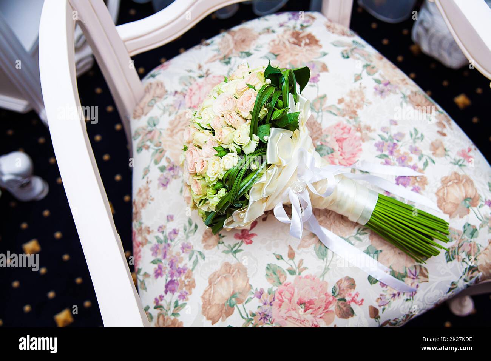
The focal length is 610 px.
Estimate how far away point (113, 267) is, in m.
0.56
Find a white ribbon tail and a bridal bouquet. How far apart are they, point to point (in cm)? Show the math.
White ribbon tail: pixel (357, 255), depth: about 71.9 cm
Bridal bouquet: pixel (287, 166), depth: about 67.2 cm
Gap in the image plane: about 13.4 cm
Depth gap = 71.9 - 67.2 = 4.7 cm
Total distance = sqrt(gap in the image plane^2 + depth gap^2) = sqrt(13.4^2 + 4.7^2) = 14.2 cm
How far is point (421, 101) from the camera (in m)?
0.79
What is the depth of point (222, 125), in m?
0.65
